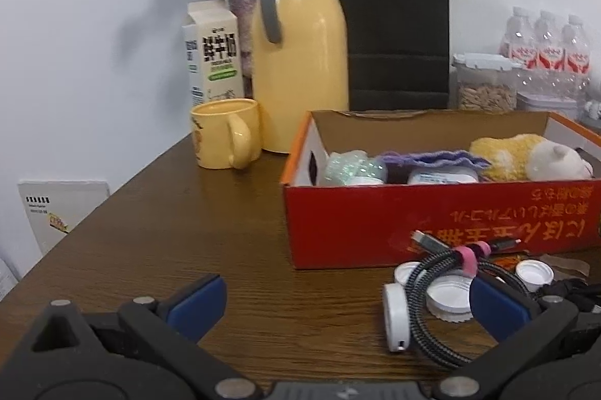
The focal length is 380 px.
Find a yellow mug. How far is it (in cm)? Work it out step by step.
Position in the image: (223, 140)
Edges: (192, 136), (261, 132)
Size in the image = sqrt((261 - 192)**2 + (136 - 132)**2) = 69 px
Physical size ~ 9.3 cm
Depth = focal length * physical size / size in the image = 380 * 9.3 / 69 = 51.2 cm
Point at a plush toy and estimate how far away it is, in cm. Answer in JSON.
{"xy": [530, 158], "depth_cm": 36.3}
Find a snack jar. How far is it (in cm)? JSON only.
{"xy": [484, 86], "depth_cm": 59.6}
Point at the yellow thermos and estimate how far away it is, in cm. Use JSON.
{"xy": [299, 56], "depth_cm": 47.7}
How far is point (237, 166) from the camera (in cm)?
45.9
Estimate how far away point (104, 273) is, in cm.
27.7
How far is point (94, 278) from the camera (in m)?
0.27
